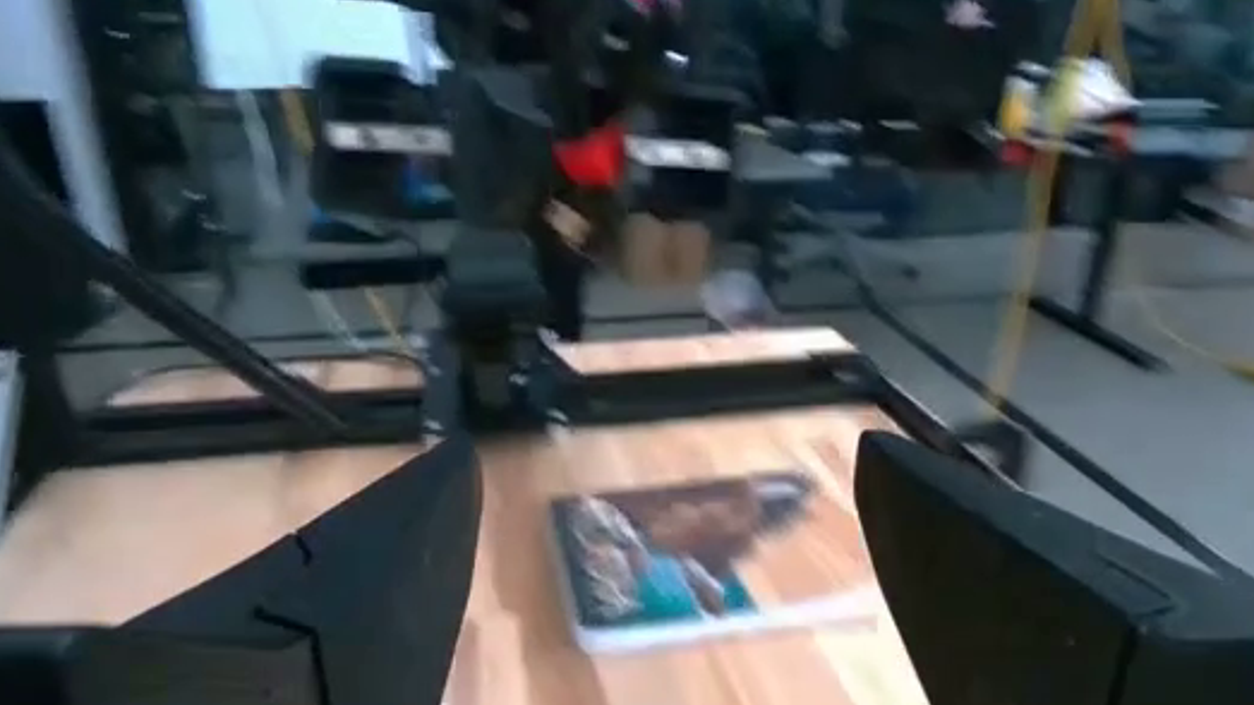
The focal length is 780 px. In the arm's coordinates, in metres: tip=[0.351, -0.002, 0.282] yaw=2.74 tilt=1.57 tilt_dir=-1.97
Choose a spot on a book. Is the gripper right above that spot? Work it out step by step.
Book: at (710, 557)
Where the gripper would land: below the picture
Error right in the picture: about 0.065 m
Error up in the picture: about 0.343 m
Picture right, in the arm's axes = (cos(yaw), sin(yaw)) = (cos(2.74), sin(2.74)) = (-0.920, 0.391)
Picture up, in the arm's axes = (-sin(yaw), cos(yaw)) = (-0.391, -0.920)
Move = error right * picture right + error up * picture up = 0.065 * (-0.920, 0.391) + 0.343 * (-0.391, -0.920) = (-0.194, -0.290) m
Goal = tip + move = (0.351, -0.002) + (-0.194, -0.290) = (0.157, -0.292) m
Distance to move = sqrt((-0.194)^2 + (-0.290)^2) = 0.349 m
Lined up (within 0.02 m)? 0.349 >= 0.02, so no
